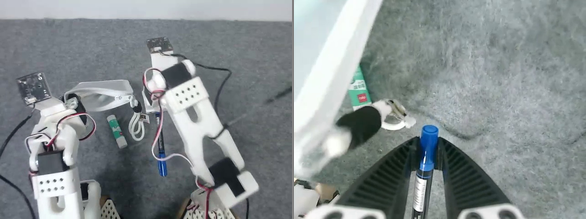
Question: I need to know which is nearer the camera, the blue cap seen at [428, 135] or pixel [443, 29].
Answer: The blue cap seen at [428, 135].

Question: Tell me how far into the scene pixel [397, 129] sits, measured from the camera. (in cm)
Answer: 25.2 cm.

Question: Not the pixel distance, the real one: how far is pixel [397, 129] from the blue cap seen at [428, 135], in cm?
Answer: 13.2 cm.

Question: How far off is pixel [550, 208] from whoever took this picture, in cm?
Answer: 26.3 cm.

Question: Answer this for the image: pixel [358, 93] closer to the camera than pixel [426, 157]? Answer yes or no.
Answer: No.

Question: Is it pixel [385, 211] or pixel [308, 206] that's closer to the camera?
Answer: Pixel [385, 211].

